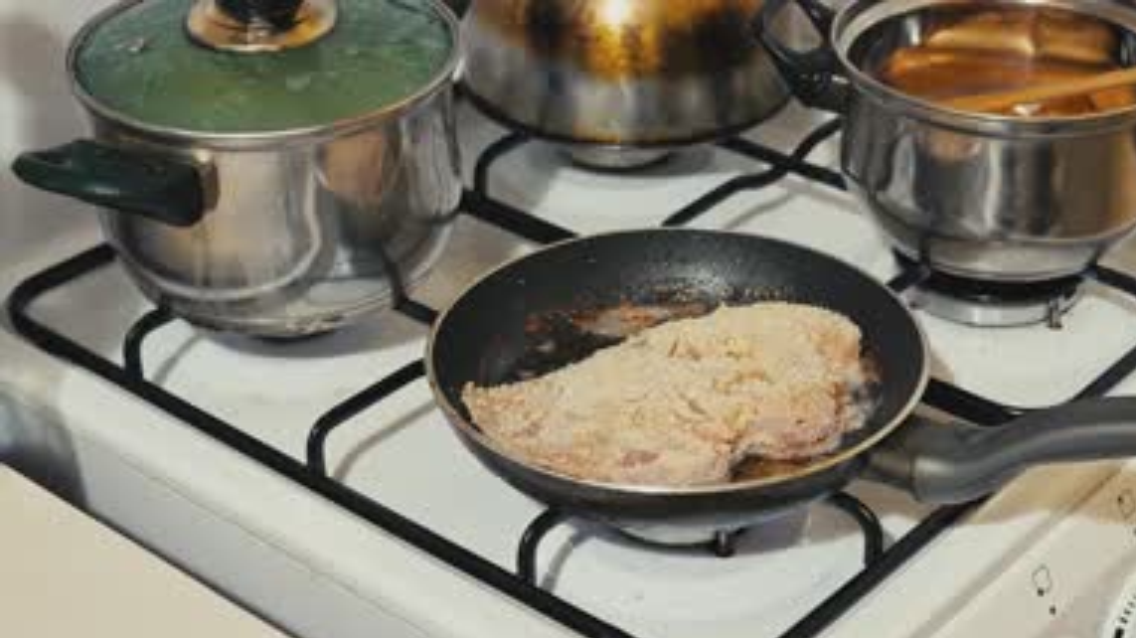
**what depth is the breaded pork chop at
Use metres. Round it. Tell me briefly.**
About 1.3m from the camera.

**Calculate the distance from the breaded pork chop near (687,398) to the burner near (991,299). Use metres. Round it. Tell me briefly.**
0.2m

